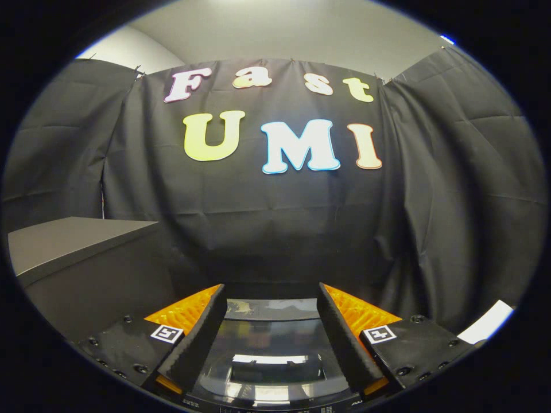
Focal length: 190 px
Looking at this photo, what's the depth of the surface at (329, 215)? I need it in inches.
That's 32.7 in.
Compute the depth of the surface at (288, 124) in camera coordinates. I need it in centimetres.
It's roughly 83.0 cm from the lens.
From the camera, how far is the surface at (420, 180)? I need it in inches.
Close to 27.3 in.
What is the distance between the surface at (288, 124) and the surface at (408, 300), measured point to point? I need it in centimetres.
Estimated: 116.2 cm.
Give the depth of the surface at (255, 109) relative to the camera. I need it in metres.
It's roughly 0.847 m from the lens.
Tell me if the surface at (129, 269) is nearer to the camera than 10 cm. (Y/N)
N.
